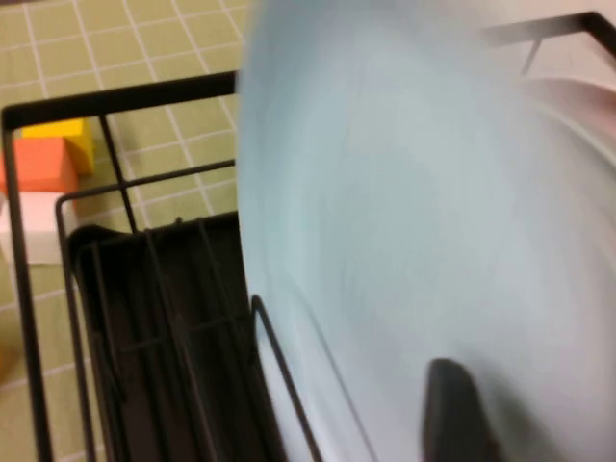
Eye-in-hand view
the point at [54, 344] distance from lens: 31.4 cm.
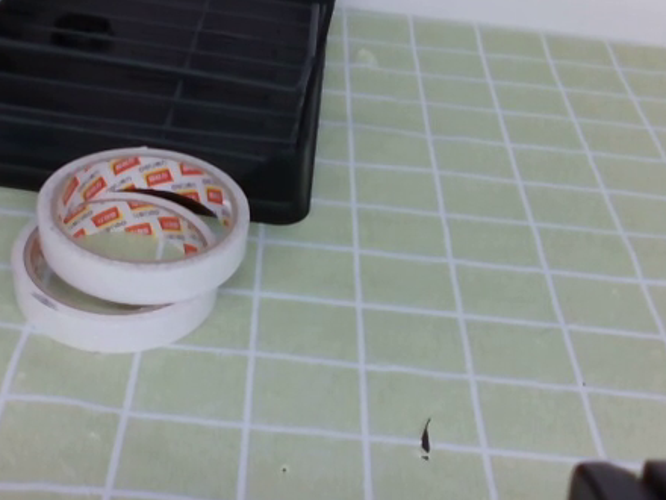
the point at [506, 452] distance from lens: 39.4 cm.
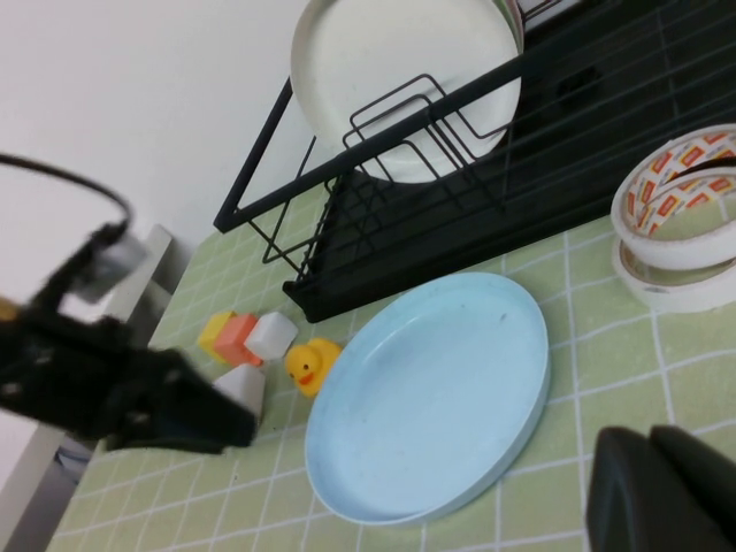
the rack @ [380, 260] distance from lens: 58.3 cm.
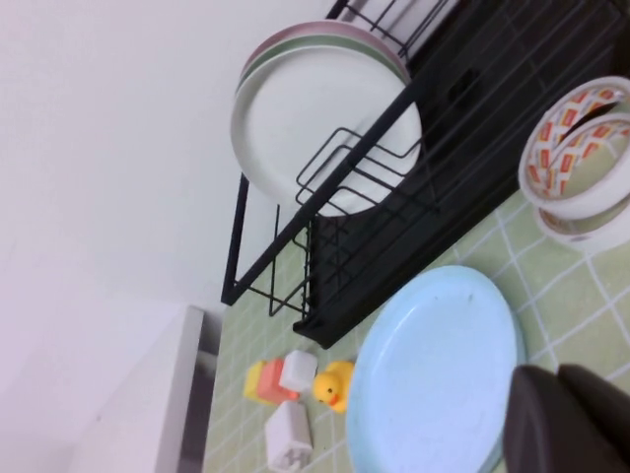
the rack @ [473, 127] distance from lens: 53.9 cm.
